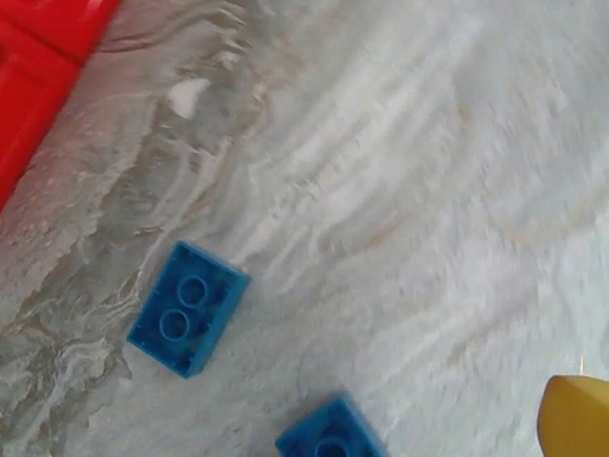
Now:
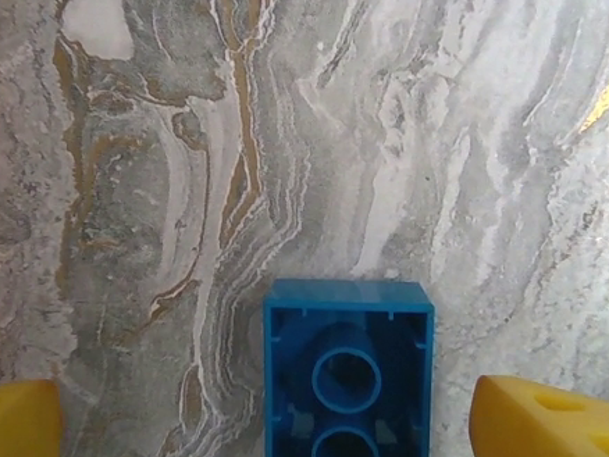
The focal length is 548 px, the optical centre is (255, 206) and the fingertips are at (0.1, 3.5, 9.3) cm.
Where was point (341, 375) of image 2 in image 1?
[192, 291]
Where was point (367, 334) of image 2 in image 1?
[208, 271]
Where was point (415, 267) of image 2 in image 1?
[256, 271]
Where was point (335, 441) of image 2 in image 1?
[174, 315]
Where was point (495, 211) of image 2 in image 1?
[303, 265]
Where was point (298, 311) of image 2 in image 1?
[189, 252]
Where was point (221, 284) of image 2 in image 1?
[171, 236]
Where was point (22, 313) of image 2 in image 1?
[79, 205]
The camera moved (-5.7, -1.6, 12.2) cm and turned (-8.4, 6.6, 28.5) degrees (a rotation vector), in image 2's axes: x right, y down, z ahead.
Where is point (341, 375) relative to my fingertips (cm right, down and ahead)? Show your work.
In image 1: (192, 291)
Lens distortion: small
Corrected for the turn = (192, 291) rotated by (8.4, -6.6, -28.5) degrees = (160, 249)
Parallax in x = 160 - 341 = -181 px
Pixels from centre = 160 - 255 = -95 px
Depth = (focal length * move right - pixels from centre * move ahead) / parallax = (548 * (-5.7) - (-95) * 12.2) / (-181) = (-3123.6 - (-1159)) / (-181) = -1964.6 / (-181) = 10.9 cm
Right of the camera = (x - centre x) * depth / focal length = (341 - 255) * 10.9 / 548 = 1.7 cm
Down from the camera = (y - centre y) * depth / focal length = (375 - 206) * 10.9 / 548 = 3.4 cm
From the fingertips = (right, down, depth) - fingertips = (1.7, 3.4, 10.9) - (0.1, 3.5, 9.3) = (1.6, -0.1, 1.6) cm
Between the fingers? maybe
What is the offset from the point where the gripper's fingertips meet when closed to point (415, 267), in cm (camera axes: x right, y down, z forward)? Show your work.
In image 1: (256, 271)
Lens distortion: small
Corrected for the turn = (256, 271) rotated by (8.4, -6.6, -28.5) degrees = (207, 201)
Parallax in x = 207 - 415 = -208 px
Pixels from centre = 207 - 255 = -48 px
Depth = (focal length * move right - pixels from centre * move ahead) / parallax = (548 * (-5.7) - (-48) * 12.2) / (-208) = (-3123.6 - (-585.6)) / (-208) = -2538 / (-208) = 12.2 cm
Right of the camera = (x - centre x) * depth / focal length = (415 - 255) * 12.2 / 548 = 3.6 cm
Down from the camera = (y - centre y) * depth / focal length = (267 - 206) * 12.2 / 548 = 1.4 cm
From the fingertips = (right, down, depth) - fingertips = (3.6, 1.4, 12.2) - (0.1, 3.5, 9.3) = (3.5, -2.1, 2.9) cm
Between the fingers? no
